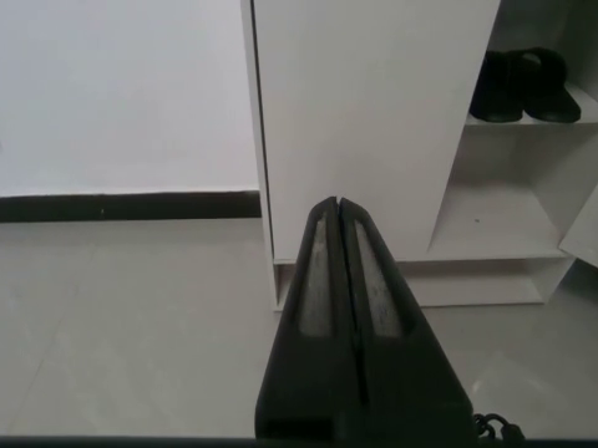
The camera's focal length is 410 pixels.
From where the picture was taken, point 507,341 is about 68.0 centimeters away.
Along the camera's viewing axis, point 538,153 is 71.9 centimeters out.
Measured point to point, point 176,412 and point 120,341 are 16.6 centimeters apart.
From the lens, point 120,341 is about 68.4 centimeters away.
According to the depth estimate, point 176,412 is 60.0 centimeters from the camera.
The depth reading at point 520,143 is 78.0 centimeters.
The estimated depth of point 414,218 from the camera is 57.1 centimeters.
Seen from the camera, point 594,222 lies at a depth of 57.7 centimeters.
